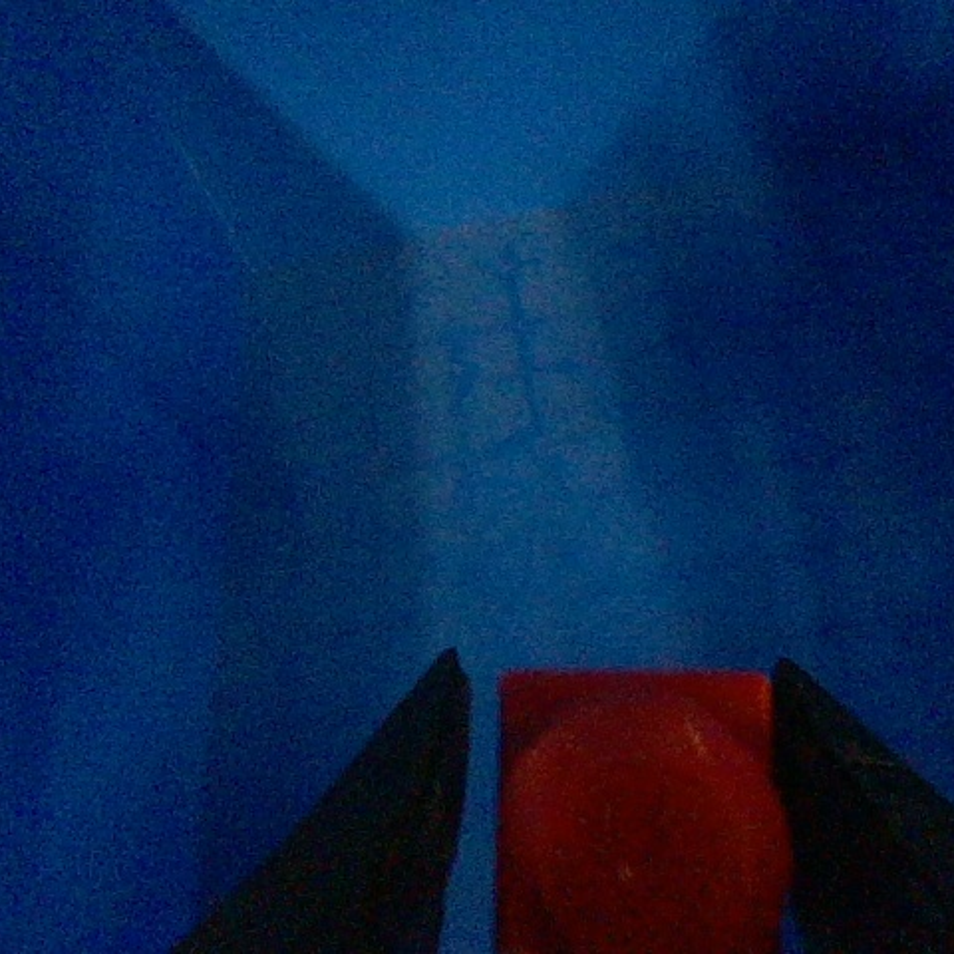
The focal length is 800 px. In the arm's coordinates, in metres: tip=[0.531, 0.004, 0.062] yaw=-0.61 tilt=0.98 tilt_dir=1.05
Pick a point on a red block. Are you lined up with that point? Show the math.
Red block: pixel (635, 815)
Where the gripper would land if lowered straight down: (607, 674)
Gap right in the image: about 0.003 m
Gap up in the image: about -0.018 m
Image right, in the arm's axes = (cos(yaw), sin(yaw)) = (cos(-0.61), sin(-0.61)) = (0.820, -0.573)
Image up, in the arm's axes = (-sin(yaw), cos(yaw)) = (0.573, 0.820)
Move = gap right * image right + gap up * image up = 0.003 * (0.820, -0.573) + (-0.018) * (0.573, 0.820) = (-0.008, -0.016) m
Goal = tip + move = (0.531, 0.004) + (-0.008, -0.016) = (0.523, -0.012) m
Distance to move = sqrt((-0.008)^2 + (-0.016)^2) = 0.018 m
Lined up (within 0.02 m)? 0.018 < 0.02, so yes
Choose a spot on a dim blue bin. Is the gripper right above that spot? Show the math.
Dim blue bin: pixel (130, 499)
Where the gripper would land if lowered straight down: (607, 674)
Gap right in the image: about -0.150 m
Gap up in the image: about 0.079 m
Image right, in the arm's axes = (cos(yaw), sin(yaw)) = (cos(-0.61), sin(-0.61)) = (0.820, -0.573)
Image up, in the arm's axes = (-sin(yaw), cos(yaw)) = (0.573, 0.820)
Move = gap right * image right + gap up * image up = -0.150 * (0.820, -0.573) + 0.079 * (0.573, 0.820) = (-0.078, 0.151) m
Goal = tip + move = (0.531, 0.004) + (-0.078, 0.151) = (0.453, 0.155) m
Distance to move = sqrt((-0.078)^2 + 0.151^2) = 0.170 m
Lined up (within 0.02 m)? 0.170 >= 0.02, so no
